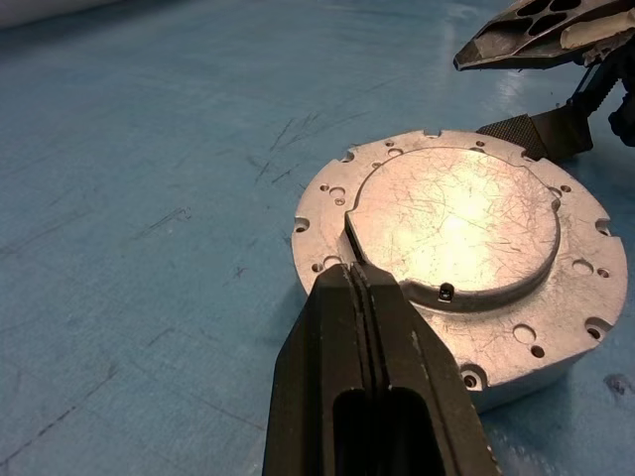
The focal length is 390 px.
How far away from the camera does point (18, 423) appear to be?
0.365ft

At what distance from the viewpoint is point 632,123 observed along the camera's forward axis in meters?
0.17

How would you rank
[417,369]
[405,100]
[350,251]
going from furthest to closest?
[405,100] > [350,251] > [417,369]

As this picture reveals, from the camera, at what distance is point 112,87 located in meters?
0.29

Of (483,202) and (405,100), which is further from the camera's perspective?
(405,100)

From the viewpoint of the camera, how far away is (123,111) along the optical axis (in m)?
0.26

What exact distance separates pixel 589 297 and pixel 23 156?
0.903ft

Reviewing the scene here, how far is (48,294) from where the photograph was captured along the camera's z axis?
14.6cm

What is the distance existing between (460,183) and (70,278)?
0.485ft

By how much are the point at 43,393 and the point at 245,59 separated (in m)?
0.29

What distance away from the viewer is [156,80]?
300mm

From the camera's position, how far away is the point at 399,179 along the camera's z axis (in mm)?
125

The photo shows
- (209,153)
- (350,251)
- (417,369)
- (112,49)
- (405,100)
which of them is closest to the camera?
(417,369)

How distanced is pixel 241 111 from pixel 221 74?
70 millimetres

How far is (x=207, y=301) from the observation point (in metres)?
0.14

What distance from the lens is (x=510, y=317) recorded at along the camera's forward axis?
0.325 ft

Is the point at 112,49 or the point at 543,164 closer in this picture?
the point at 543,164

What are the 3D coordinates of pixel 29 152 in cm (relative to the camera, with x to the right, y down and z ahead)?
(-16.6, -5.4, 22.4)

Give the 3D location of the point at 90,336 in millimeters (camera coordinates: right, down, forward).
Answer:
(-77, 31, 132)

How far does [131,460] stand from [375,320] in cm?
8.1

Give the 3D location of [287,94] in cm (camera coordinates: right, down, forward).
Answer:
(-2.1, -10.6, 27.5)

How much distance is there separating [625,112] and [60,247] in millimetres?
252

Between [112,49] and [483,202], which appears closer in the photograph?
[483,202]
